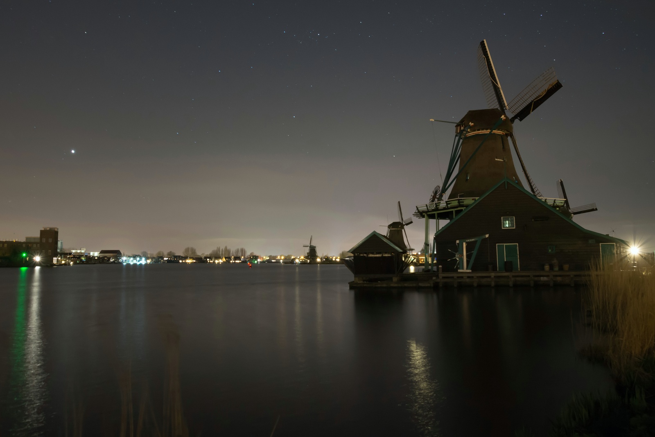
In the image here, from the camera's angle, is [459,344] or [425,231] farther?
[425,231]

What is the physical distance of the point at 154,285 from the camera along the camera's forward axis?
48.2 meters

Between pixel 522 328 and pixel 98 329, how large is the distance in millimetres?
16095

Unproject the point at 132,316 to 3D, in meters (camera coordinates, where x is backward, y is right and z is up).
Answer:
(-20.80, -9.65, -4.86)

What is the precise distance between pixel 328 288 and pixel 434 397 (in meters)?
33.1

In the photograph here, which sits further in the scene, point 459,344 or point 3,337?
point 3,337

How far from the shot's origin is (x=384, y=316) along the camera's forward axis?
18531mm

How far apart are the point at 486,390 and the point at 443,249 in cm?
2412

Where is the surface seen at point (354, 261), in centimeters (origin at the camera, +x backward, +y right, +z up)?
(-3253, 211, -336)

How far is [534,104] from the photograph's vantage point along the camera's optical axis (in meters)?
37.6

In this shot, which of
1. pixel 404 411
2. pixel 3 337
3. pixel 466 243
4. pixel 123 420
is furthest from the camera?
pixel 466 243

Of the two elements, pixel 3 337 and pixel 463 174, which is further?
pixel 463 174

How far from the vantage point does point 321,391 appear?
848 centimetres

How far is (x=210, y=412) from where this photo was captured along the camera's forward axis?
24.1 feet

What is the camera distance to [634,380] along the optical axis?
7246 millimetres

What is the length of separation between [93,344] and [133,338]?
1.24 m

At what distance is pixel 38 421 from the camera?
702 cm

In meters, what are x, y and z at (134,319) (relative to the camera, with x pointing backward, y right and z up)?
(-19.70, -9.07, -4.74)

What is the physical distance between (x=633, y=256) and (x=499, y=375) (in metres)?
23.7

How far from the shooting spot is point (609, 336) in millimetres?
10352

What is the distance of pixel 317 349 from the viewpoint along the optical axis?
12.5m

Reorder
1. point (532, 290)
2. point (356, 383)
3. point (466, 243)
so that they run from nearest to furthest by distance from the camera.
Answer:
point (356, 383)
point (532, 290)
point (466, 243)

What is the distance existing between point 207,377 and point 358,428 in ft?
14.3
